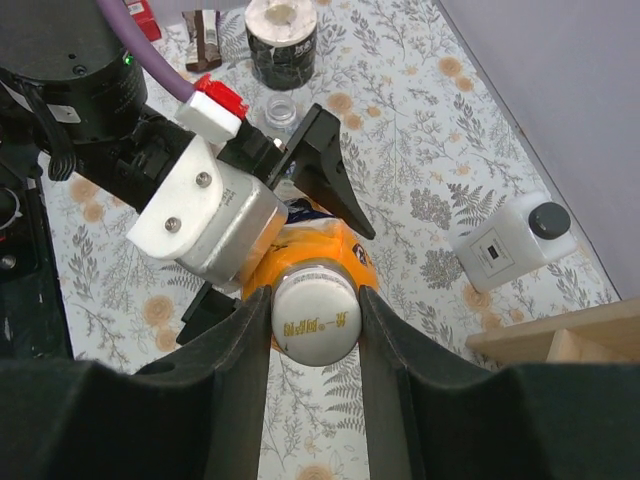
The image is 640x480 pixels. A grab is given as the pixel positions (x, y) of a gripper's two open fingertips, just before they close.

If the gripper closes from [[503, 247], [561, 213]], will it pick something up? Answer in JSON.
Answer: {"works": true}

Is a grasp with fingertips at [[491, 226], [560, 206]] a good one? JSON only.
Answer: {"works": true}

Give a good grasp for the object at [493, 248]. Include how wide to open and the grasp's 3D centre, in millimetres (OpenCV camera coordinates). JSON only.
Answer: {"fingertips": [[516, 192], [566, 263]], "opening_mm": 88, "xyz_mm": [230, -18, 407]}

